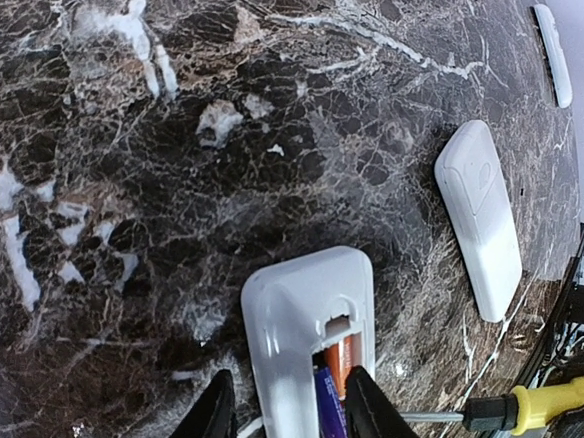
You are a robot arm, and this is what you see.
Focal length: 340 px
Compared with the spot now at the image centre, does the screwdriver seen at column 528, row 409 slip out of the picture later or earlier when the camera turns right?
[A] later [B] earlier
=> [A]
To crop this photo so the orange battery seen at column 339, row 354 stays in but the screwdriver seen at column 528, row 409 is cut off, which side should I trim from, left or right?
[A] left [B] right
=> [B]
